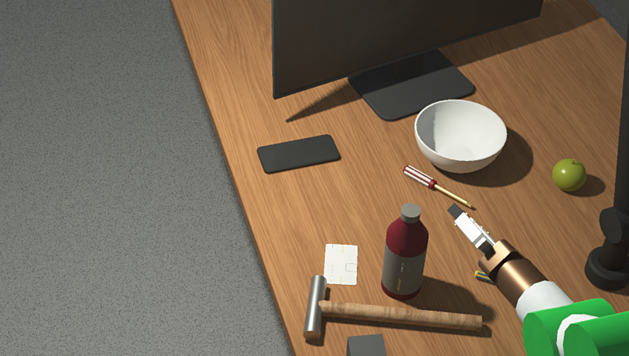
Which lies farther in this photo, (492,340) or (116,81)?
(116,81)

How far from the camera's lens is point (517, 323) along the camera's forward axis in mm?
1484

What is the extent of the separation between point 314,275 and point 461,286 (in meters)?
0.243

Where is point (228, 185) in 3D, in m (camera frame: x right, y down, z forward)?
(-0.243, 0.020, 2.632)

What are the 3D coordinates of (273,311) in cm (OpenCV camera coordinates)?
(-10.2, 33.0, 232.2)

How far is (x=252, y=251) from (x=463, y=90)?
2.716 ft

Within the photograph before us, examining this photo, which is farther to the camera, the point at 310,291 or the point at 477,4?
the point at 477,4

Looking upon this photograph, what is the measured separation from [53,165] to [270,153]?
1.147 m

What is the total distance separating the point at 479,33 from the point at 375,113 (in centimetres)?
27.9

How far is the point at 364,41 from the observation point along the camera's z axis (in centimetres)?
175.7

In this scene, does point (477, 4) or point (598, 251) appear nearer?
point (598, 251)

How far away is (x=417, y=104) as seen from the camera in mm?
1846

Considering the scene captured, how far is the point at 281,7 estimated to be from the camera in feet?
5.281

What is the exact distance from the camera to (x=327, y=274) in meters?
1.547

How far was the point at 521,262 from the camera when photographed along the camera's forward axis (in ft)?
3.628

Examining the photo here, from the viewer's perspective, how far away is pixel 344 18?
169.6 centimetres

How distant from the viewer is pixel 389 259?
146.1 centimetres
